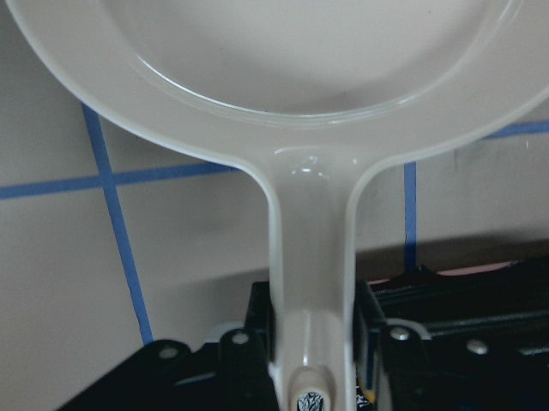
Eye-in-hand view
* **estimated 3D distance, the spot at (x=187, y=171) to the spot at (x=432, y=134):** 0.204 meters
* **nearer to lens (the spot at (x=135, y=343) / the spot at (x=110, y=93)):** the spot at (x=110, y=93)
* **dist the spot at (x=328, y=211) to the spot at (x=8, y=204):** 0.271 meters
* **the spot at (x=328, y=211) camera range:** 0.151 meters
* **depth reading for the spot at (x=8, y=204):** 0.302 meters
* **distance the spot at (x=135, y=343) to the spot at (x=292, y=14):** 0.299 meters
